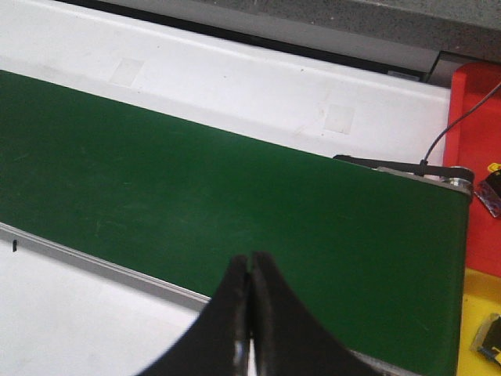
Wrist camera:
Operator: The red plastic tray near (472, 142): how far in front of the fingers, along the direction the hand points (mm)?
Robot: approx. 313 millimeters
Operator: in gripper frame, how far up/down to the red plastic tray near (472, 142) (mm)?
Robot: down 41 millimeters
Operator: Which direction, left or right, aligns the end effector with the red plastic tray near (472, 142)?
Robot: right
